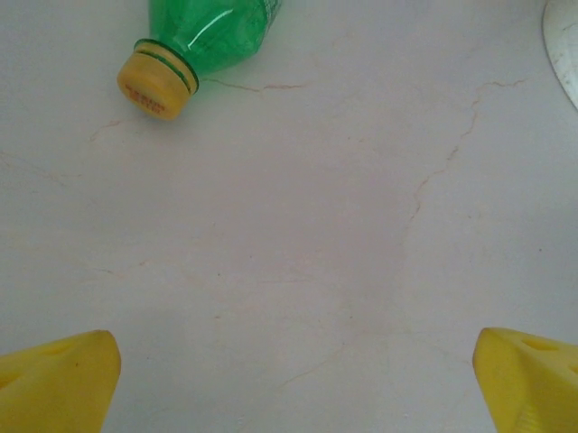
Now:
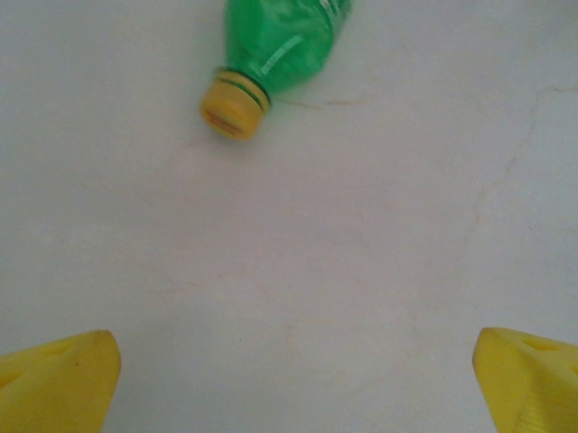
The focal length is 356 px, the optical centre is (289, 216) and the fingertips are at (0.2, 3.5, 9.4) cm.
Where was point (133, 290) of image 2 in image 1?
[37, 279]
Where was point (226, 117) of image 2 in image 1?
[146, 92]
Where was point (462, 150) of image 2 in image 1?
[404, 139]
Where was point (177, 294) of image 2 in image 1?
[90, 282]
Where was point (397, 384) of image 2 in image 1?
[332, 374]
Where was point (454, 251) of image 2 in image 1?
[394, 239]
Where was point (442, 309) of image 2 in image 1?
[379, 298]
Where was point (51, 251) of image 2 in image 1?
out of view
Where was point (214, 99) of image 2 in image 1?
[133, 72]
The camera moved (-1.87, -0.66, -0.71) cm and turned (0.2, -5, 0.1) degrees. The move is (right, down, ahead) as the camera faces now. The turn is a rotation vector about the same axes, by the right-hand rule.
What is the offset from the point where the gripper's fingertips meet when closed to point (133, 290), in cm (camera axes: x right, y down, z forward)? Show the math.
In image 1: (37, 279)
Lens distortion: small
Corrected for the turn = (37, 279) rotated by (-0.2, 5, -0.1) degrees = (81, 277)
Shift in x = 81 - 133 = -52 px
Pixels from centre = 81 - 289 = -208 px
Depth = (focal length * move right - pixels from centre * move ahead) / shift = (356 * (-1.87) - (-208) * (-0.71)) / (-52) = (-665.72 - 147.68) / (-52) = -813.4 / (-52) = 15.6 cm
Right of the camera = (x - centre x) * depth / focal length = (133 - 289) * 15.6 / 356 = -6.8 cm
Down from the camera = (y - centre y) * depth / focal length = (290 - 216) * 15.6 / 356 = 3.2 cm
From the fingertips = (right, down, depth) - fingertips = (-6.8, 3.2, 15.6) - (0.2, 3.5, 9.4) = (-7.0, -0.3, 6.2) cm
Would the fingertips close on that exact spot? no
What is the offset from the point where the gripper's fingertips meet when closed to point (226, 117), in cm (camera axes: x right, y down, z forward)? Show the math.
In image 1: (146, 92)
Lens distortion: small
Corrected for the turn = (146, 92) rotated by (-0.2, 5, -0.1) degrees = (181, 97)
Shift in x = 181 - 226 = -45 px
Pixels from centre = 181 - 289 = -108 px
Depth = (focal length * move right - pixels from centre * move ahead) / shift = (356 * (-1.87) - (-108) * (-0.71)) / (-45) = (-665.72 - 76.68) / (-45) = -742.4 / (-45) = 16.5 cm
Right of the camera = (x - centre x) * depth / focal length = (226 - 289) * 16.5 / 356 = -2.9 cm
Down from the camera = (y - centre y) * depth / focal length = (117 - 216) * 16.5 / 356 = -4.6 cm
From the fingertips = (right, down, depth) - fingertips = (-2.9, -4.6, 16.5) - (0.2, 3.5, 9.4) = (-3.1, -8.1, 7.1) cm
Would the fingertips close on that exact spot? no
